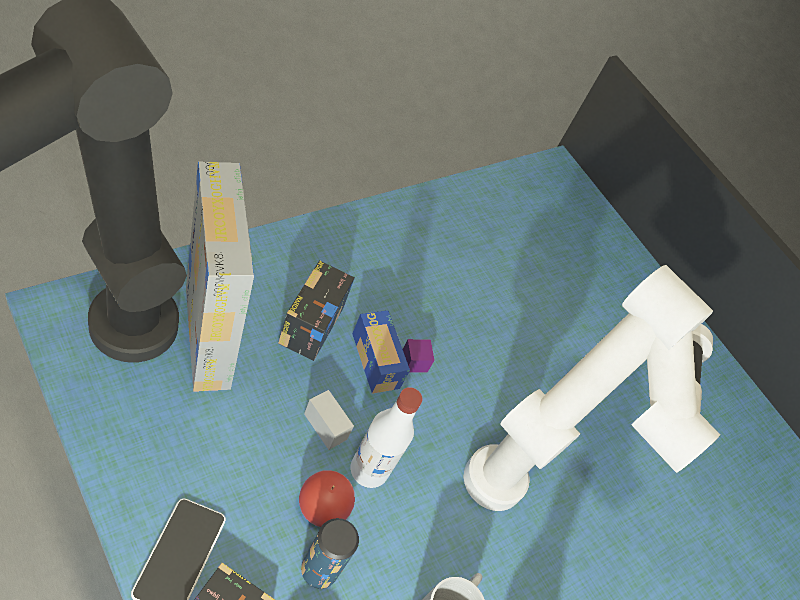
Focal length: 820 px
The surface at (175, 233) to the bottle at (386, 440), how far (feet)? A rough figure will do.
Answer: 4
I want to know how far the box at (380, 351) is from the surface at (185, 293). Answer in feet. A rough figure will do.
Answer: 1
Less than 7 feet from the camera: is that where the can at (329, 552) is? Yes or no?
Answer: yes
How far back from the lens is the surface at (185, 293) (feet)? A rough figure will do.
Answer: 4
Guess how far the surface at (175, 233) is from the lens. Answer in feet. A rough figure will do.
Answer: 7
